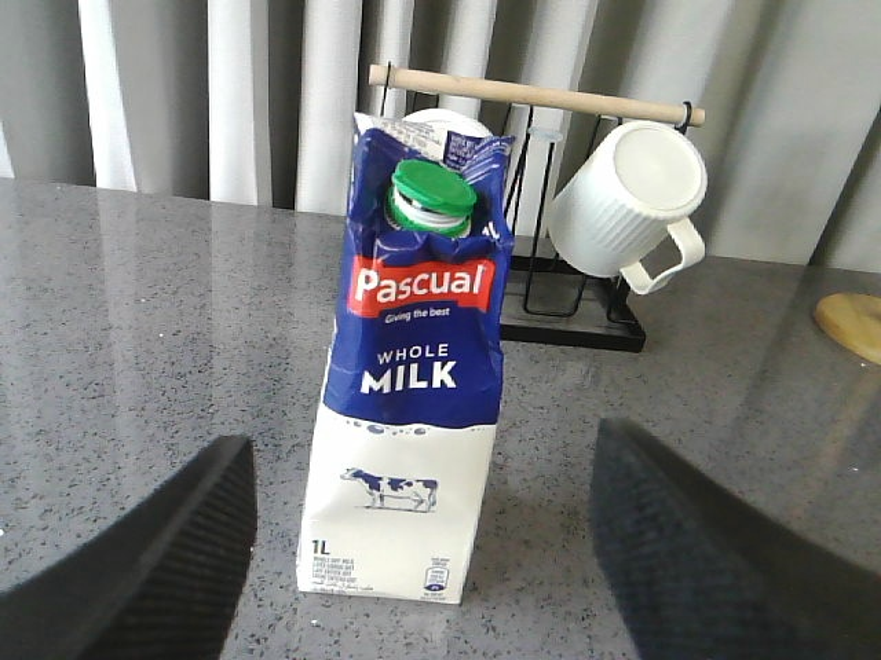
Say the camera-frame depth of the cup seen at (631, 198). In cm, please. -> ~43.3 centimetres
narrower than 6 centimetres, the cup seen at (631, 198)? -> no
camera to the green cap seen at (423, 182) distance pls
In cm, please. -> ~22.8 centimetres
